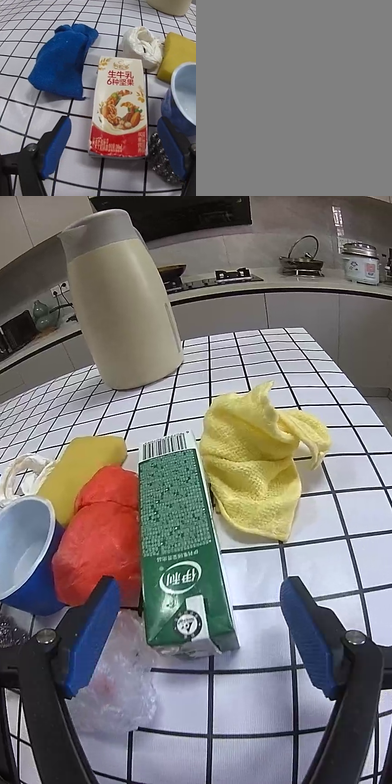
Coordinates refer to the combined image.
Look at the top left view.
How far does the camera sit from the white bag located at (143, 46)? 20.3 cm
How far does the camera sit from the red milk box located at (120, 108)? 13.1 cm
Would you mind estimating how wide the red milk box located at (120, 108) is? 4.9 cm
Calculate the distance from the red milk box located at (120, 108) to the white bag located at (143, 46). 11.2 cm
